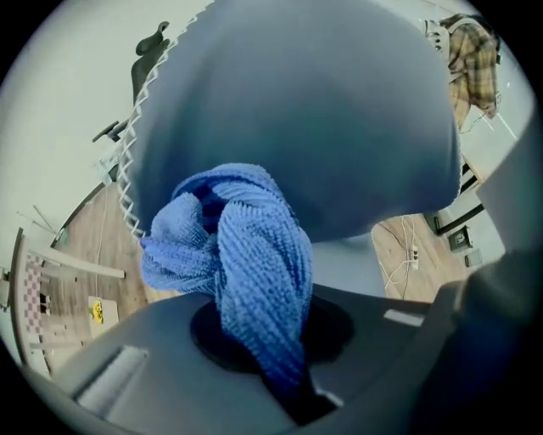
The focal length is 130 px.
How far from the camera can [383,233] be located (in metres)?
0.809

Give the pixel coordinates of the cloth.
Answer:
(247, 254)
